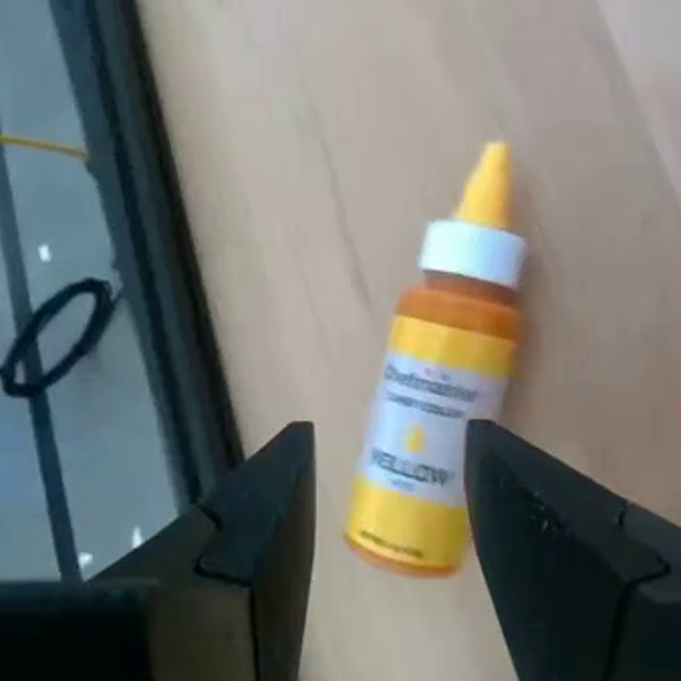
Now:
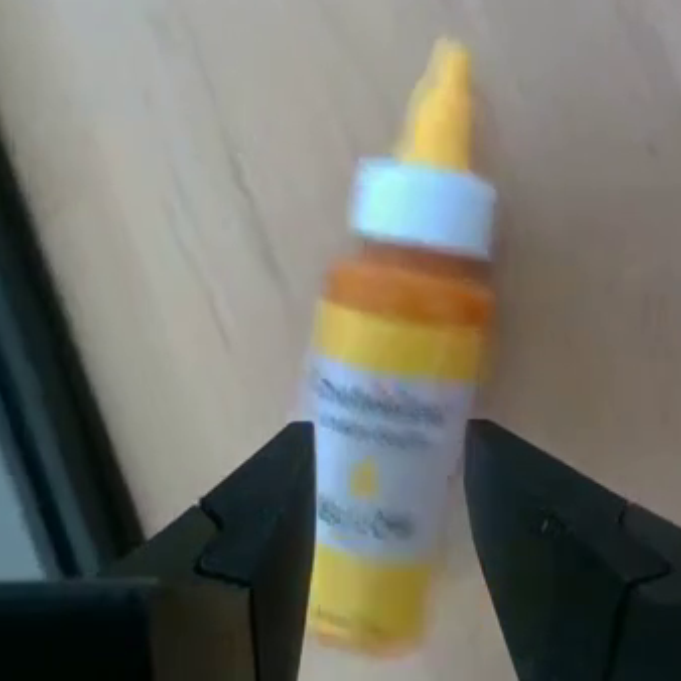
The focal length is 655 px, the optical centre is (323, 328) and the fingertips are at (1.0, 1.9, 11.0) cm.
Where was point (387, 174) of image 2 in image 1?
[445, 228]
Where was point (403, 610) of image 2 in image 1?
[443, 541]
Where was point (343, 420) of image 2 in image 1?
[403, 395]
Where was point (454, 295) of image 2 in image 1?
[491, 313]
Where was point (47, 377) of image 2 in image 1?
[201, 390]
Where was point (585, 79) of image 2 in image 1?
[597, 172]
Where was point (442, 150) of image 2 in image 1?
[485, 214]
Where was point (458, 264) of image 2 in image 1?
[494, 293]
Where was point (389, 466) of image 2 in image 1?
[435, 430]
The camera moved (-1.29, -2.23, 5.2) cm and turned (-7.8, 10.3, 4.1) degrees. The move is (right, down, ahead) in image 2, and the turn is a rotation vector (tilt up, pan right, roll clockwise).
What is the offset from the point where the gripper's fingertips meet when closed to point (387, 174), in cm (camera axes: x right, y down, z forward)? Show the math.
Same point in image 1: (445, 228)
Lens distortion: small
Corrected for the turn = (445, 228) rotated by (7.8, -10.3, -4.1) degrees = (317, 132)
Disparity in x = 317 - 387 = -70 px
Pixels from centre = 317 - 323 = -6 px
Depth = (focal length * move right - pixels from centre * move ahead) / disparity = (655 * (-1.29) - (-6) * 5.2) / (-70) = (-844.95 - (-31.2)) / (-70) = -813.75 / (-70) = 11.6 cm
Right of the camera = (x - centre x) * depth / focal length = (387 - 323) * 11.6 / 655 = 1.1 cm
Down from the camera = (y - centre y) * depth / focal length = (174 - 328) * 11.6 / 655 = -2.7 cm
From the fingertips = (right, down, depth) - fingertips = (1.1, -2.7, 11.6) - (1.0, 1.9, 11.0) = (0.1, -4.6, 0.6) cm
If I closed now, would that point be between the fingertips? no
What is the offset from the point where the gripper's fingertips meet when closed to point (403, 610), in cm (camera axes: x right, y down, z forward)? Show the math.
Same point in image 1: (443, 541)
Lens distortion: small
Corrected for the turn = (443, 541) rotated by (7.8, -10.3, -4.1) degrees = (333, 439)
Disparity in y = 439 - 610 = -171 px
Pixels from centre = 439 - 328 = 111 px
Depth = (focal length * move down - pixels from centre * move ahead) / disparity = (655 * (-2.23) - 111 * 5.2) / (-171) = (-1460.65 - 577.2) / (-171) = -2037.85 / (-171) = 11.9 cm
Right of the camera = (x - centre x) * depth / focal length = (403 - 323) * 11.9 / 655 = 1.5 cm
Down from the camera = (y - centre y) * depth / focal length = (610 - 328) * 11.9 / 655 = 5.1 cm
From the fingertips = (right, down, depth) - fingertips = (1.5, 5.1, 11.9) - (1.0, 1.9, 11.0) = (0.5, 3.2, 0.9) cm
If I closed now, would that point be between the fingertips? no
